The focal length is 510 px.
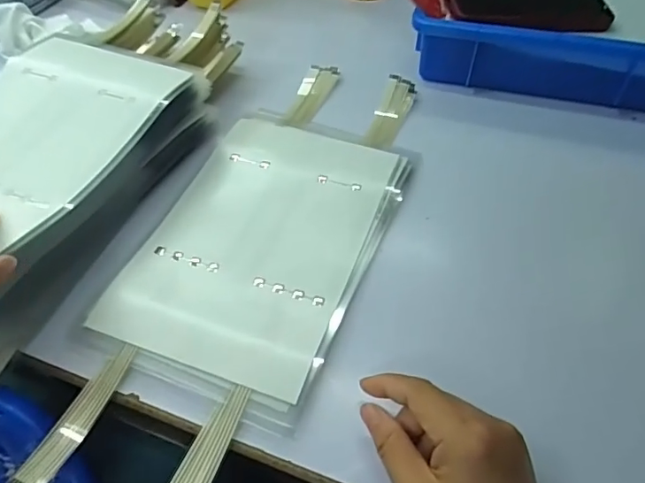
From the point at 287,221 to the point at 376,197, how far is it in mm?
82

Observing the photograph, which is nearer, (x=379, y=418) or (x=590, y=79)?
(x=379, y=418)

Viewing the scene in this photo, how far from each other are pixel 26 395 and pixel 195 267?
28.4cm

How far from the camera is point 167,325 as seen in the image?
0.380 metres

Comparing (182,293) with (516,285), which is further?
(516,285)

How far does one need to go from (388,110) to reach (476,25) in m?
0.118

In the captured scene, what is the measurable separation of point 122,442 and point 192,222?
0.790 ft

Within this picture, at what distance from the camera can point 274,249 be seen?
0.429 meters

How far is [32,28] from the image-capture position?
2.064ft

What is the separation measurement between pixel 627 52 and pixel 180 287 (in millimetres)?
467

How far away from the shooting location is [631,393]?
454 mm

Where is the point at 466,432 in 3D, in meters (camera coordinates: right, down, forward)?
(0.075, 0.100, 0.271)

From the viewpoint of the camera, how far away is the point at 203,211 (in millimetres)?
454

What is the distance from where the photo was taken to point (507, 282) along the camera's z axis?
612mm

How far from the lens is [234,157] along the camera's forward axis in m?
0.493

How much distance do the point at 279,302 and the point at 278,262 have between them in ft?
0.131

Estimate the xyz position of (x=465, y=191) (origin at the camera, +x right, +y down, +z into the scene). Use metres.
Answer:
(0.184, -0.064, 0.662)

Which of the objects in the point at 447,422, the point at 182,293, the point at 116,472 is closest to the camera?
the point at 447,422

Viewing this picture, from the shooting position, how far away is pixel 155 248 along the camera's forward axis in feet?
1.399

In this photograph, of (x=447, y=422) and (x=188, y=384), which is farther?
(x=188, y=384)

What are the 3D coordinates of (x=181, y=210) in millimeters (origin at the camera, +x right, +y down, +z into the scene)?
(-126, -28, 456)

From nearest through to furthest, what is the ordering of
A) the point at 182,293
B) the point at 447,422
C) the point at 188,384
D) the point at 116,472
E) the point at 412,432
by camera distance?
the point at 447,422, the point at 412,432, the point at 188,384, the point at 182,293, the point at 116,472

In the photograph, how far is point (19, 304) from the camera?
0.394 metres
